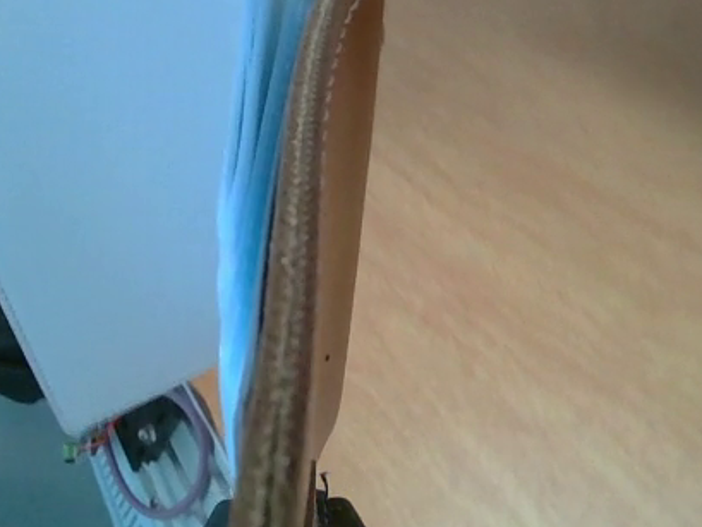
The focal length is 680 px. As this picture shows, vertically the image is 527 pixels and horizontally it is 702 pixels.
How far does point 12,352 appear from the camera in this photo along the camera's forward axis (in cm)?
43.2

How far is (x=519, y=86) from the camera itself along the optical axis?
35.4cm

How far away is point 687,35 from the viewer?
0.303 metres

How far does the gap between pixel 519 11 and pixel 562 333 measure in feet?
0.566

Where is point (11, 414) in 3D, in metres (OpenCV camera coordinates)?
(-0.373, 0.166, 0.699)

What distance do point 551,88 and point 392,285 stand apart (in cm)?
12.8

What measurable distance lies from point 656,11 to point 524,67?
0.206 feet

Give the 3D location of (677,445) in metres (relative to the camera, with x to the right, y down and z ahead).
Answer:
(0.122, 0.069, 0.264)

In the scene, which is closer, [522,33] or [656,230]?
[656,230]

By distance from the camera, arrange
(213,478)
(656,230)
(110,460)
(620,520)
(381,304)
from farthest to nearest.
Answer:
(110,460) → (213,478) → (381,304) → (656,230) → (620,520)

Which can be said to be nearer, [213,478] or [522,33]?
[522,33]

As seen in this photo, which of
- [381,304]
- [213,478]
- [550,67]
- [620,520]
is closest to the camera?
[620,520]

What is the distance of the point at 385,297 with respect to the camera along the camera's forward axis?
0.379 meters

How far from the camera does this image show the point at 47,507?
1.946 feet

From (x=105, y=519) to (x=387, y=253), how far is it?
13.01 inches

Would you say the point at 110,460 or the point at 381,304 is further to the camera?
the point at 110,460

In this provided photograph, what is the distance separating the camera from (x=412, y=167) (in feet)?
1.277

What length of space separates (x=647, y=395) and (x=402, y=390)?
0.121 meters

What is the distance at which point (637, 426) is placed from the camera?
0.902 feet

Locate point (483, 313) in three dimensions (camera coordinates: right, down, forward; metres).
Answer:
(0.063, 0.024, 0.335)

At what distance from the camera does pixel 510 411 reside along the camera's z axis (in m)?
0.313

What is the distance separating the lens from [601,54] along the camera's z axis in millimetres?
327

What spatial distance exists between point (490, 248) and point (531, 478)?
0.110 metres
